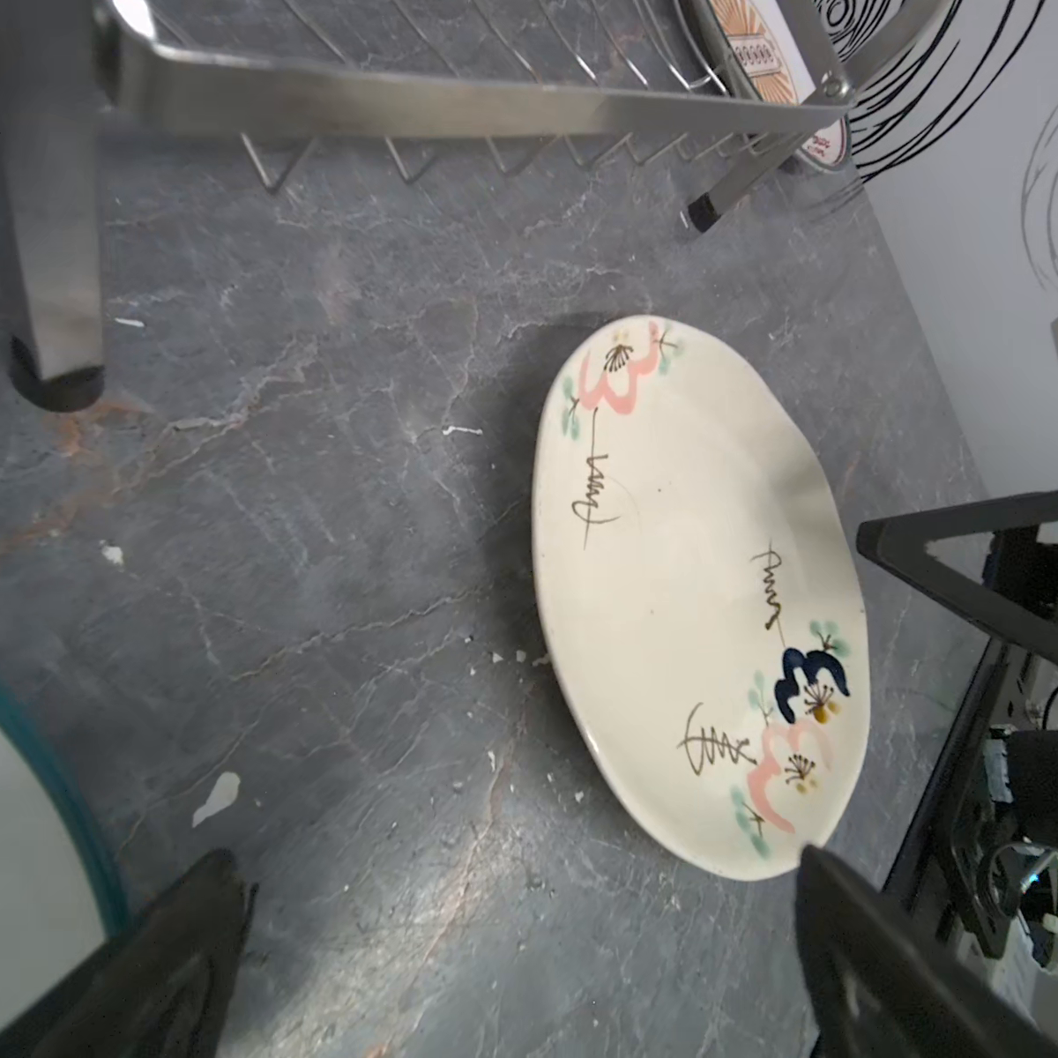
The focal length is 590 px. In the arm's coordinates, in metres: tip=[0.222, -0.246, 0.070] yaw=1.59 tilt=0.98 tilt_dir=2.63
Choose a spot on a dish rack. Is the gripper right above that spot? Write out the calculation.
Dish rack: at (625, 63)
Where the gripper would land: (355, 839)
Offset right in the image: about 0.117 m
Offset up in the image: about 0.347 m
Image right, in the arm's axes = (cos(yaw), sin(yaw)) = (cos(1.59), sin(1.59)) = (-0.019, 1.000)
Image up, in the arm's axes = (-sin(yaw), cos(yaw)) = (-1.000, -0.019)
Move = offset right * image right + offset up * image up = 0.117 * (-0.019, 1.000) + 0.347 * (-1.000, -0.019) = (-0.349, 0.110) m
Goal = tip + move = (0.222, -0.246) + (-0.349, 0.110) = (-0.127, -0.136) m
Distance to move = sqrt((-0.349)^2 + 0.110^2) = 0.366 m
Lined up (within 0.02 m)? 0.366 >= 0.02, so no
